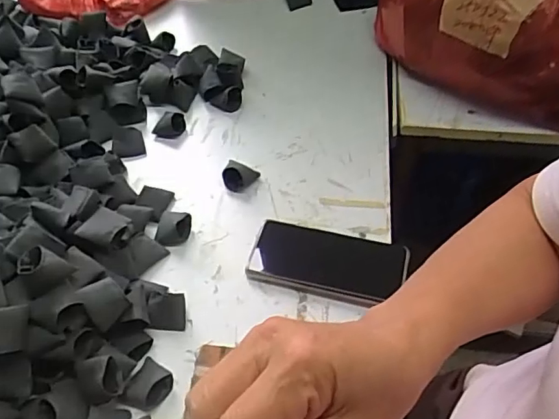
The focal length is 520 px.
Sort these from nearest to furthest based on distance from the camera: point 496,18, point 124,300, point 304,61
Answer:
point 124,300 < point 496,18 < point 304,61

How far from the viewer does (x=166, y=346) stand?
0.502 metres

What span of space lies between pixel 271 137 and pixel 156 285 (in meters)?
0.254

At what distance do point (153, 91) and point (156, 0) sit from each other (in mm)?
229

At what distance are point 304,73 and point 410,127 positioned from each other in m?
0.191

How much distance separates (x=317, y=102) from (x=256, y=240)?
253 millimetres

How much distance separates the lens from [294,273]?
603mm

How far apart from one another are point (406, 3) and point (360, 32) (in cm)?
16.9

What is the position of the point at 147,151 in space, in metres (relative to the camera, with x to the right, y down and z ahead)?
(-0.173, -0.076, 0.676)

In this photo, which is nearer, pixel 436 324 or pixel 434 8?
pixel 436 324

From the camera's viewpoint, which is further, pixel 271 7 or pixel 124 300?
pixel 271 7

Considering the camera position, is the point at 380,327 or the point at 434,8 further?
the point at 434,8

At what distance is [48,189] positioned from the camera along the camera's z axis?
598 millimetres

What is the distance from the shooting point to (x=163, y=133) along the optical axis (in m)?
0.685

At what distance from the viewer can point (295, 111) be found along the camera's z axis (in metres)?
0.720

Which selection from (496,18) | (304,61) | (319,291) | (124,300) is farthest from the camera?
(304,61)

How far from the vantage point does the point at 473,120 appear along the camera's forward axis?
685mm

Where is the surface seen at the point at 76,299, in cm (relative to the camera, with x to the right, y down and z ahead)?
(-18.0, 8.0, 46.0)

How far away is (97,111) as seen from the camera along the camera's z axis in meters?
0.687

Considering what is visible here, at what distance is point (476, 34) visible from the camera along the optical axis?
60.5cm

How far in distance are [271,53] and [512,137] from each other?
37.0 centimetres

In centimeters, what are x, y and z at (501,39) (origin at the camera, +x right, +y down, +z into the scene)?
(25.5, -19.5, 59.5)

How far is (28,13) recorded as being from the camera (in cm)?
83.7
